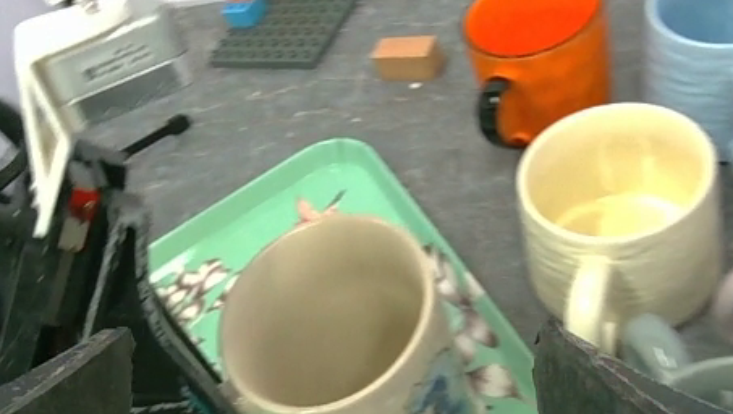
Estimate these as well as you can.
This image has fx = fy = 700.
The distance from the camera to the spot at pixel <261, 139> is 602 millimetres.
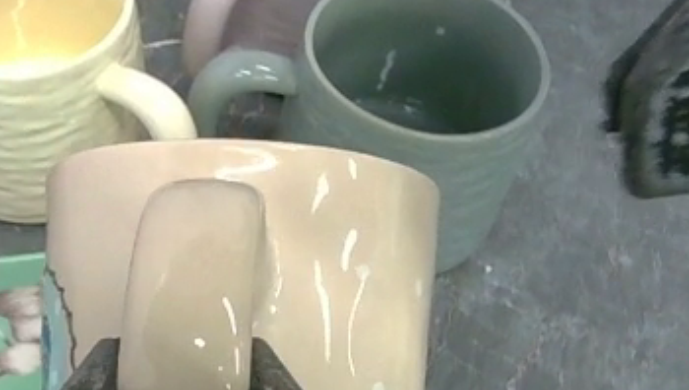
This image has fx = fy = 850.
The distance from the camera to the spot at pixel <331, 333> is 159 millimetres.
